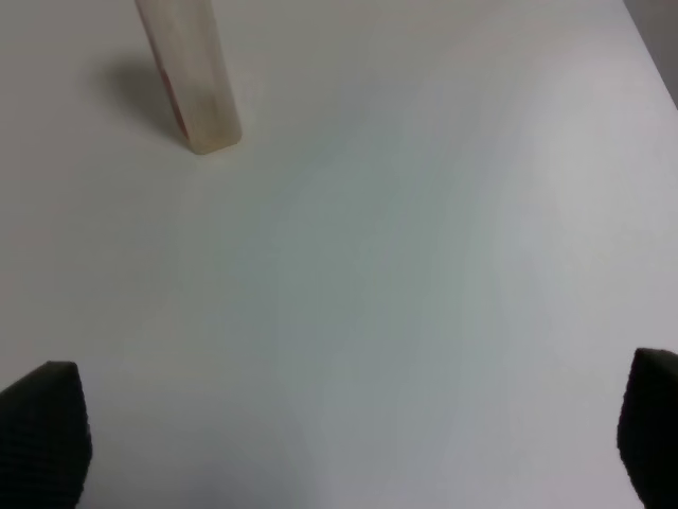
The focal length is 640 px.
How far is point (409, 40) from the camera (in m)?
0.616
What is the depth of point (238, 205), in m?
0.494
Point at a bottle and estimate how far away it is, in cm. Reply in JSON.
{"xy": [191, 73], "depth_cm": 44.5}
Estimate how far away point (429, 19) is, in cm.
63.6
